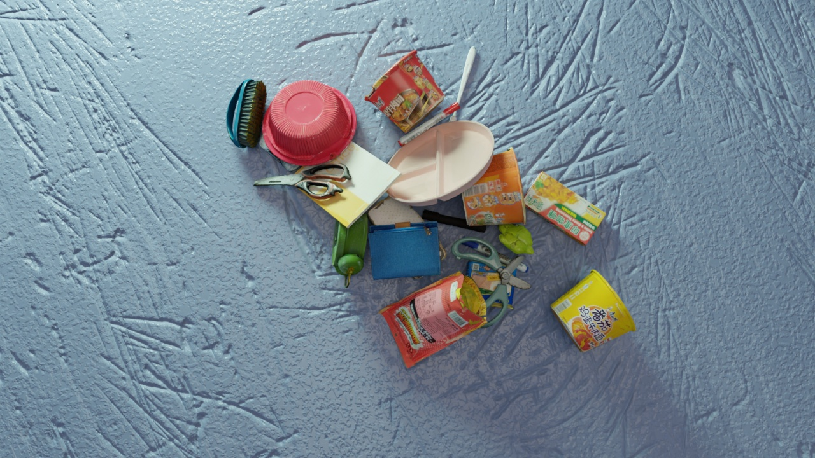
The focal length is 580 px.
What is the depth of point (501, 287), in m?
1.11
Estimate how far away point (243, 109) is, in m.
1.16
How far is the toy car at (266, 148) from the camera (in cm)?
118.8
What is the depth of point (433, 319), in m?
1.07
